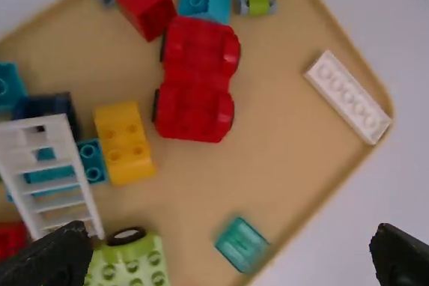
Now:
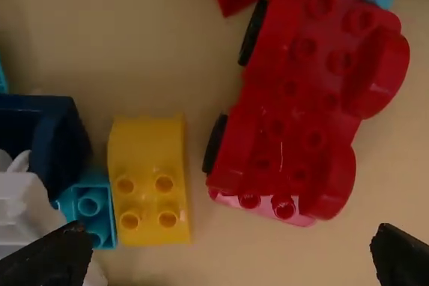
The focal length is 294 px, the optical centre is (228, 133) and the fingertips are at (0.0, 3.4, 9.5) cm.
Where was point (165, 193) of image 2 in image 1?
[134, 133]
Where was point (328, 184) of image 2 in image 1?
[220, 109]
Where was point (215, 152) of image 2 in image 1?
[156, 108]
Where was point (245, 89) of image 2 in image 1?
[165, 72]
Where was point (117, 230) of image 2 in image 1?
[107, 165]
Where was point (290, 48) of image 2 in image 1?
[183, 48]
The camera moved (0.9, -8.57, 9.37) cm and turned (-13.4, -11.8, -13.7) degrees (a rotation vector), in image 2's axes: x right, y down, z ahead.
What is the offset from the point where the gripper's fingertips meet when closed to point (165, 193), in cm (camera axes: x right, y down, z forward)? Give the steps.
Same point in image 1: (134, 133)
Lens distortion: small
With the camera's turn undone = (134, 133) rotated by (13.4, 11.8, 13.7) degrees = (206, 50)
Shift in y = 50 - 193 = -143 px
Pixels from centre = 50 - 133 = -83 px
Depth = (focal length * move down - pixels from centre * move ahead) / shift = (294 * (-8.57) - (-83) * 9.37) / (-143) = (-2519.58 - (-777.71)) / (-143) = -1741.87 / (-143) = 12.2 cm
Right of the camera = (x - centre x) * depth / focal length = (165 - 228) * 12.2 / 294 = -2.6 cm
Down from the camera = (y - centre y) * depth / focal length = (193 - 133) * 12.2 / 294 = 2.5 cm
Offset = (right, down, depth) - fingertips = (-2.6, 2.5, 12.2) - (0.0, 3.4, 9.5) = (-2.6, -0.9, 2.7) cm
Would the fingertips close on that exact spot? no
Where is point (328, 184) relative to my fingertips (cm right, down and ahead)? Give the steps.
Same point in image 1: (220, 109)
Lens distortion: small
With the camera's turn undone = (220, 109) rotated by (13.4, 11.8, 13.7) degrees = (297, 43)
Shift in y = 43 - 184 = -141 px
Pixels from centre = 43 - 133 = -90 px
Depth = (focal length * move down - pixels from centre * move ahead) / shift = (294 * (-8.57) - (-90) * 9.37) / (-141) = (-2519.58 - (-843.3)) / (-141) = -1676.28 / (-141) = 11.9 cm
Right of the camera = (x - centre x) * depth / focal length = (328 - 228) * 11.9 / 294 = 4.0 cm
Down from the camera = (y - centre y) * depth / focal length = (184 - 133) * 11.9 / 294 = 2.1 cm
Offset = (right, down, depth) - fingertips = (4.0, 2.1, 11.9) - (0.0, 3.4, 9.5) = (4.0, -1.3, 2.4) cm
Would the fingertips close on that exact spot? no
